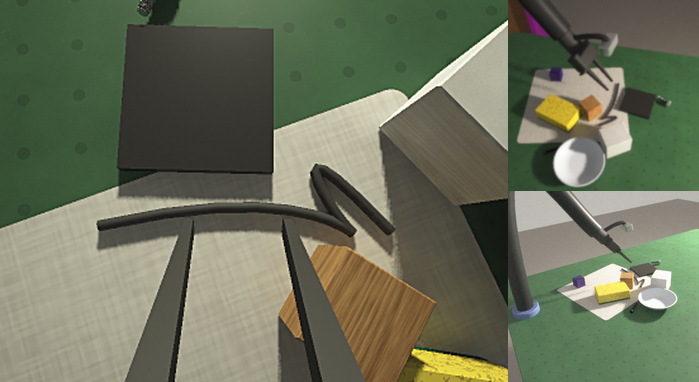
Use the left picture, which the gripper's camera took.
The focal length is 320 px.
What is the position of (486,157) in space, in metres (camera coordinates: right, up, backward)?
(0.110, 0.016, -0.167)

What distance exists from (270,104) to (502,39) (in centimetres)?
11.6

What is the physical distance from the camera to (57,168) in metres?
0.191

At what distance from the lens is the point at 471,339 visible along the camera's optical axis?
20.2 centimetres

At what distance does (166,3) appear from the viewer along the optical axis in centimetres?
21.4

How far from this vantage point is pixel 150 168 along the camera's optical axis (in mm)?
189

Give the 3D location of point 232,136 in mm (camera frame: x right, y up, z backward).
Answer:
(-14, 33, -197)

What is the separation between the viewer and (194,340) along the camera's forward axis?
0.185 m

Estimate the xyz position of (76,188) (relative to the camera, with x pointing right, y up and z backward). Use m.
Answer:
(-0.110, 0.001, -0.191)

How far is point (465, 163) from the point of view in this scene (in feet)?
0.588

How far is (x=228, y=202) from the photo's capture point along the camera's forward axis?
19.5 cm

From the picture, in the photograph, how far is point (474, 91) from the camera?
159 millimetres

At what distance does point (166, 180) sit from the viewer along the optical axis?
197mm
